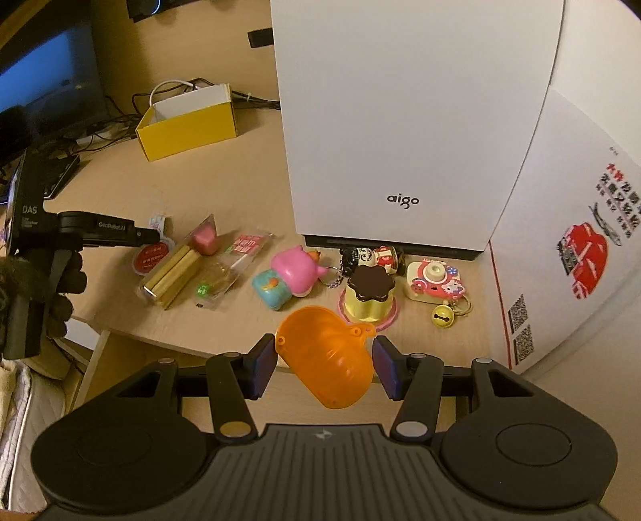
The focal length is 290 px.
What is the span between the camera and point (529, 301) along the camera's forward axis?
0.181m

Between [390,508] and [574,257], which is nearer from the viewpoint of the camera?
[390,508]

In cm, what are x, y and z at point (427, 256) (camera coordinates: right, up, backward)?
(11.4, 1.3, -30.3)

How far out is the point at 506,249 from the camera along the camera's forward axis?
0.230m

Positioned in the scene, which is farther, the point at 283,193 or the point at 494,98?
the point at 283,193

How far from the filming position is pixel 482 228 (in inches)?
10.21

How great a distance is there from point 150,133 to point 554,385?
0.627m

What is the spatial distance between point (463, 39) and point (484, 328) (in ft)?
0.812

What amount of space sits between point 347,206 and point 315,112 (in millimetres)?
95

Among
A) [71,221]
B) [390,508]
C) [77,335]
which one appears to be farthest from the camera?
[77,335]

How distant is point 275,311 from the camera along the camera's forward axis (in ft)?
0.885

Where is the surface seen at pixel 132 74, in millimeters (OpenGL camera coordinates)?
(-472, 484, -501)

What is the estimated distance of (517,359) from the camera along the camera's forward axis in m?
0.183

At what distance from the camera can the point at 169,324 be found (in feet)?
0.858

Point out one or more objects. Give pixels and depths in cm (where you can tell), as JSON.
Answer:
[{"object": "white computer case", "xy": [401, 120], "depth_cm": 19.4}, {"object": "orange plastic funnel", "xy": [329, 360], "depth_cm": 12.6}, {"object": "packet", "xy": [154, 256]}, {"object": "pink toy", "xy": [297, 268], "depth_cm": 26.2}, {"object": "pudding toy", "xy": [371, 292], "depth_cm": 23.1}, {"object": "yellow box", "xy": [188, 120], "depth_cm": 43.5}]

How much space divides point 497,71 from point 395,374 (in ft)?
0.675

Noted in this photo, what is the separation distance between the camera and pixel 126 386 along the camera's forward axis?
0.064 metres

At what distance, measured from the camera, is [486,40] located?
0.128 meters
